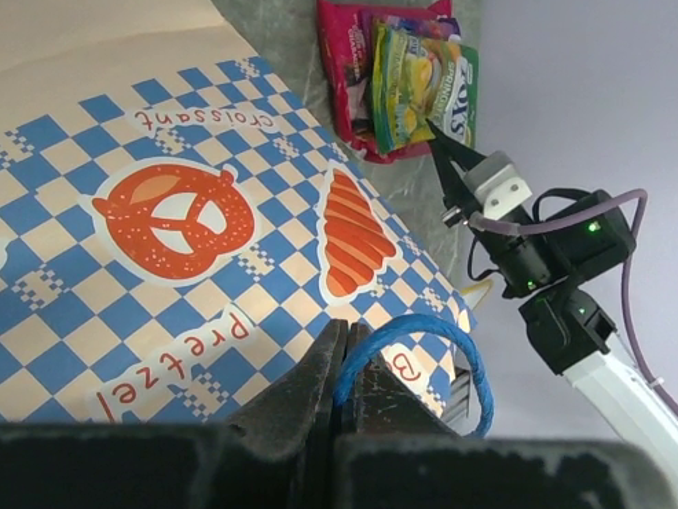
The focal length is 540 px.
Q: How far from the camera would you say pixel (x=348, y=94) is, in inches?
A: About 21.6in.
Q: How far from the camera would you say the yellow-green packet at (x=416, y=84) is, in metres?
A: About 0.551m.
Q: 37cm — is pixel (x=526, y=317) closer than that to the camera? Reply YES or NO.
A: NO.
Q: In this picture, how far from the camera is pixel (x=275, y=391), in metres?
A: About 0.096m.
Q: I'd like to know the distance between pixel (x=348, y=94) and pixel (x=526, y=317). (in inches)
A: About 11.2in.
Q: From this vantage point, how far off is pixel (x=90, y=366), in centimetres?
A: About 16.8cm.
